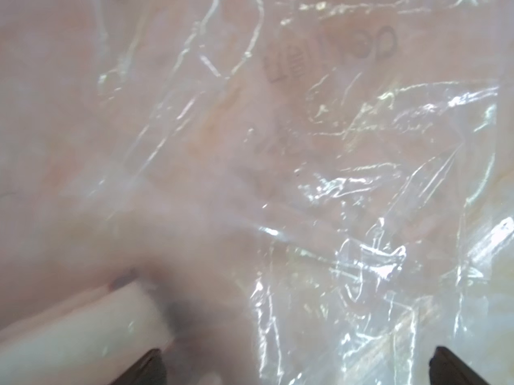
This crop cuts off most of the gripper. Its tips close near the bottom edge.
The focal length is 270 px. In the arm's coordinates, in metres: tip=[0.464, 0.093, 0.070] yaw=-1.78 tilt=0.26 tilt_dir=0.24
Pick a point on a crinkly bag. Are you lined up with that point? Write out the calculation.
Crinkly bag: pixel (323, 164)
Where the gripper would land: (305, 286)
Error right in the picture ≈ 0.008 m
Error up in the picture ≈ 0.062 m
Picture right, in the arm's axes = (cos(yaw), sin(yaw)) = (cos(-1.78), sin(-1.78)) = (-0.208, -0.978)
Picture up, in the arm's axes = (-sin(yaw), cos(yaw)) = (0.978, -0.208)
Move = error right · picture right + error up · picture up = 0.008 · (-0.208, -0.978) + 0.062 · (0.978, -0.208) = (0.059, -0.021) m
Goal = tip + move = (0.464, 0.093) + (0.059, -0.021) = (0.523, 0.072) m
Distance to move = √(0.059² + (-0.021)²) = 0.063 m
Lined up (within 0.02 m)? 0.063 ≥ 0.02, so no
